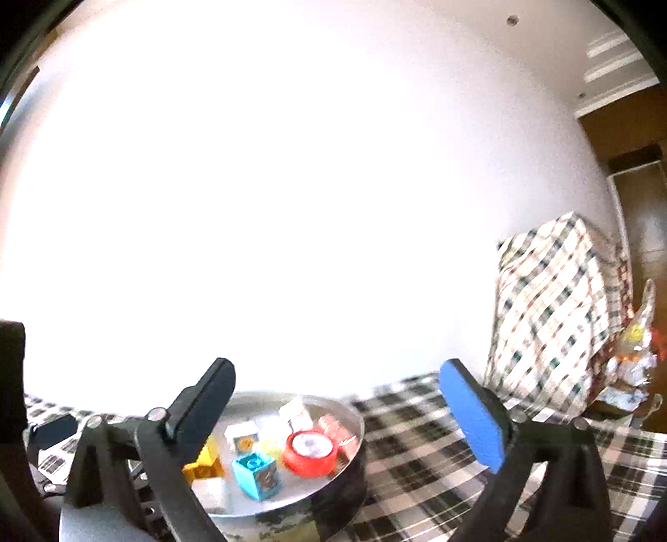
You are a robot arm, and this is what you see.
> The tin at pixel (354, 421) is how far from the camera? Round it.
10 inches
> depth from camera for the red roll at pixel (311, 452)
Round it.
8 inches
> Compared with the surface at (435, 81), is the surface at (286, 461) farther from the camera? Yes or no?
No
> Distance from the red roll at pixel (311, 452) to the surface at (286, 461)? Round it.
1 inch
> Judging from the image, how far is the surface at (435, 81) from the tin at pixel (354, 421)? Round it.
35 inches
